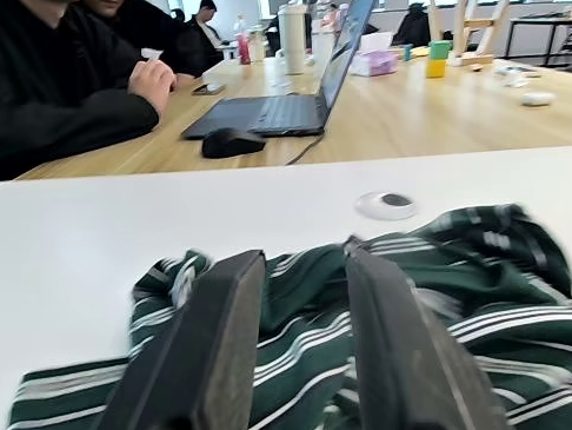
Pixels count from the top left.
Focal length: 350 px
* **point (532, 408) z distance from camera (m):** 0.137
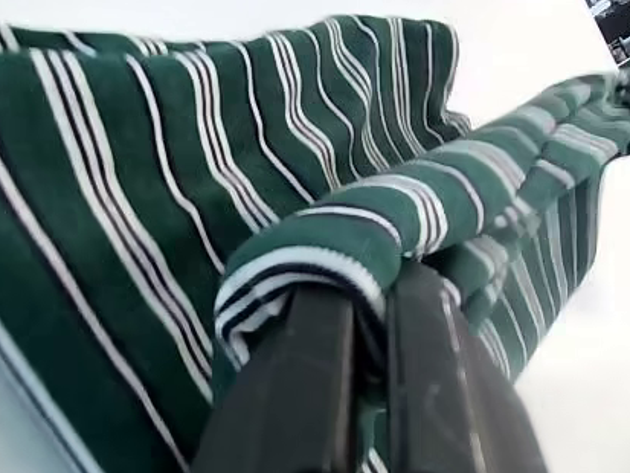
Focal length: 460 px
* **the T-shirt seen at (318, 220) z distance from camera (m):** 0.086
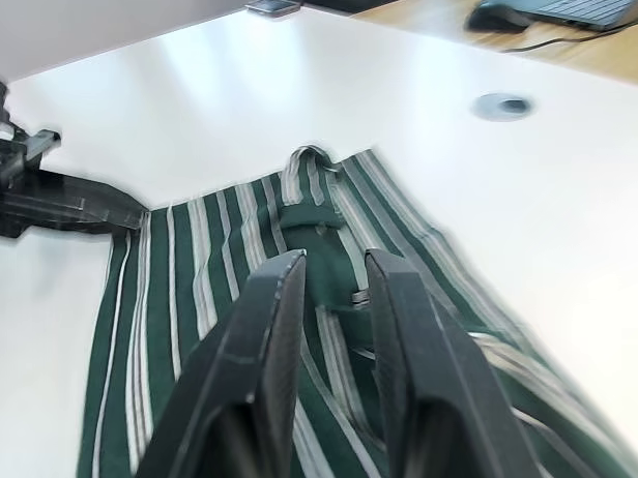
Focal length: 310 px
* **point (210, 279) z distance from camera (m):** 0.221
